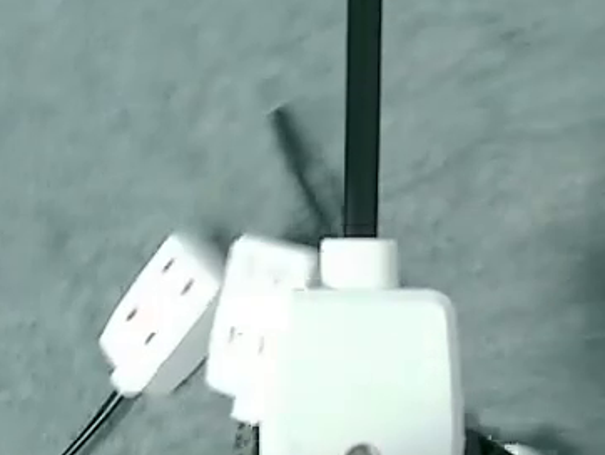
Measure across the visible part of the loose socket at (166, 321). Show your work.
Real size ≈ 6.2 cm
Endpoints: (119, 393), (216, 247)
Apparent size = √((216 - 119)² + (393 - 247)²) = 175 px
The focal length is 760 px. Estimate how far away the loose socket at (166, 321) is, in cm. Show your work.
Distance from the camera = focal length × real size / apparent size = 760 × 6.2 / 175 = 26.9 cm
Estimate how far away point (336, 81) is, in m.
0.272
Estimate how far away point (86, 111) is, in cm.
33.8
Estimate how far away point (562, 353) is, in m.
0.204
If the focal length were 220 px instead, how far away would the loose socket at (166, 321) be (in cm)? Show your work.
Distance from the camera = focal length × real size / apparent size = 220 × 6.2 / 175 = 7.8 cm
